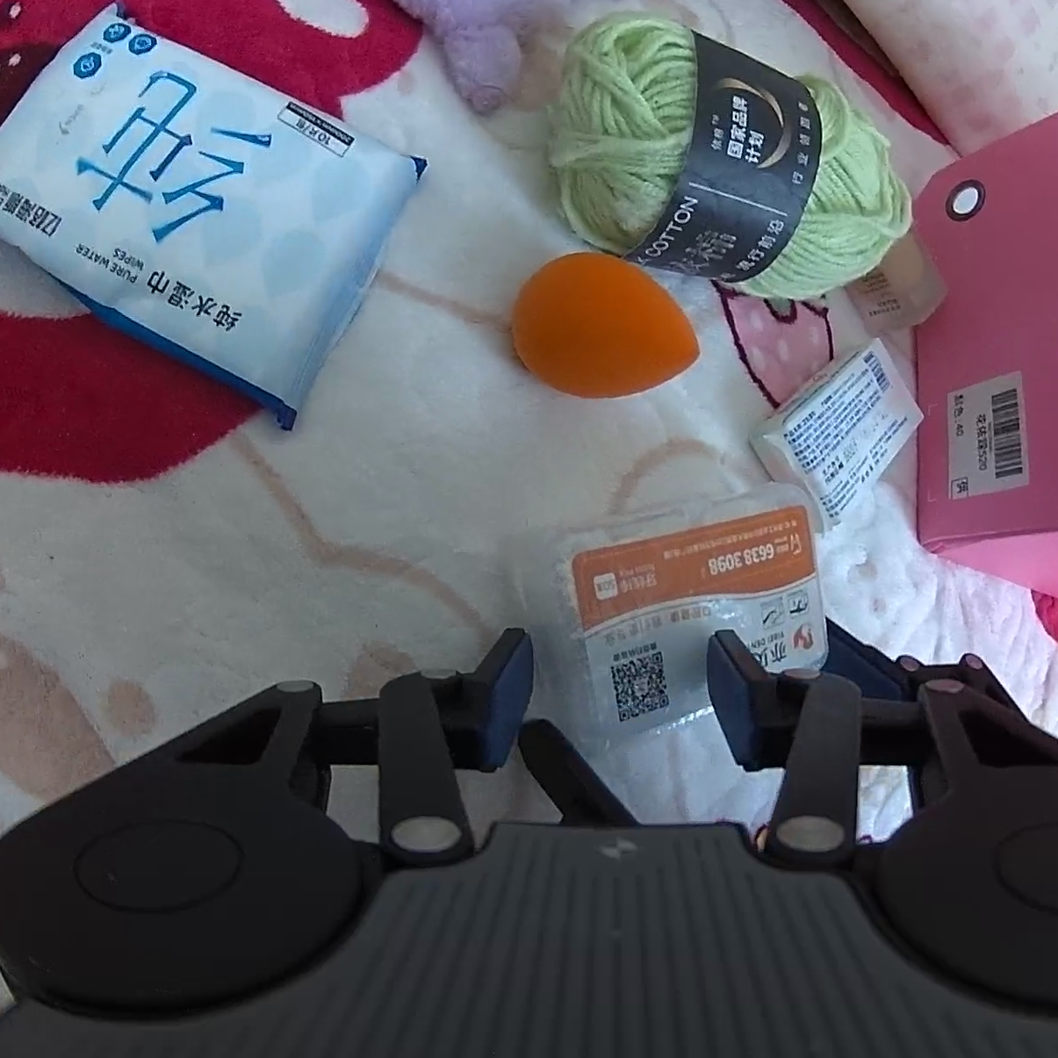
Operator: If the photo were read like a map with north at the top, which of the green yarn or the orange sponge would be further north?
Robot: the green yarn
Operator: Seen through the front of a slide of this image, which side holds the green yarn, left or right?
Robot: right
